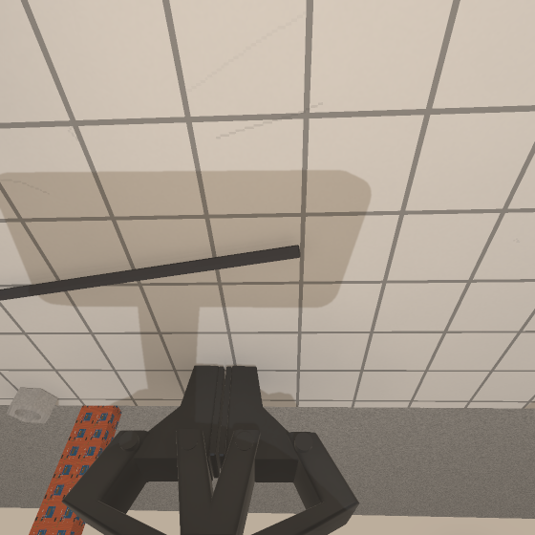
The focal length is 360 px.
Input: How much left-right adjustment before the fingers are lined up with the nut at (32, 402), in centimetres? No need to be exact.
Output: 7 centimetres left.
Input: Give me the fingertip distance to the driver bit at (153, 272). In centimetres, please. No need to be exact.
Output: Roughly 5 centimetres.
